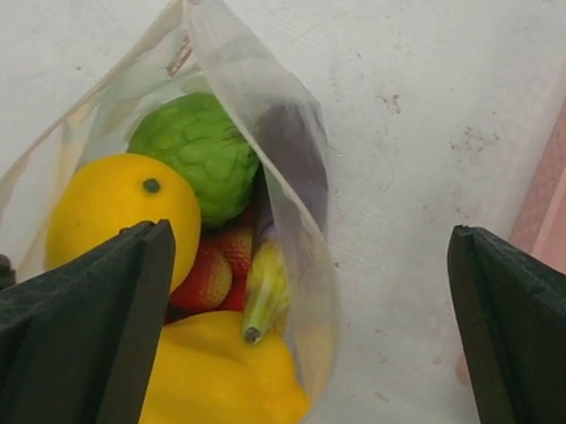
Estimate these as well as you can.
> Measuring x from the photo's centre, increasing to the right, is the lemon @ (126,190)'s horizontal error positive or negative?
Negative.
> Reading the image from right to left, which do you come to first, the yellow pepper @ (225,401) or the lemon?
The yellow pepper.
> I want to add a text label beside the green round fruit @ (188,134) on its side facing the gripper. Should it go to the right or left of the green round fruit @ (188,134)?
Right.
